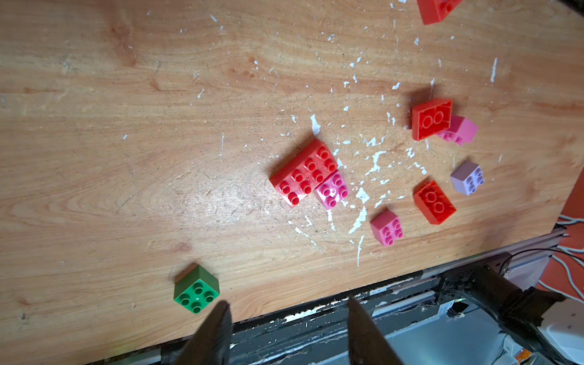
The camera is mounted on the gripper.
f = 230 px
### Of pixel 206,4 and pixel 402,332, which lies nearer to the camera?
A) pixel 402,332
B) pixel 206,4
B) pixel 206,4

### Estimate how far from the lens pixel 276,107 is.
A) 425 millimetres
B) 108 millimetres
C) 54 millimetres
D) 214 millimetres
D) 214 millimetres

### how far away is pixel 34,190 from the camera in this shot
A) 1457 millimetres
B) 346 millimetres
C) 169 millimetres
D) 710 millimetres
C) 169 millimetres

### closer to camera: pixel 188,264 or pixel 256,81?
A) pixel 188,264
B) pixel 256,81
B) pixel 256,81

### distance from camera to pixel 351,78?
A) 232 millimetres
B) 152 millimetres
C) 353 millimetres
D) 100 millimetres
A) 232 millimetres

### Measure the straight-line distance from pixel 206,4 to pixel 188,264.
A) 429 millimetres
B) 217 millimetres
B) 217 millimetres

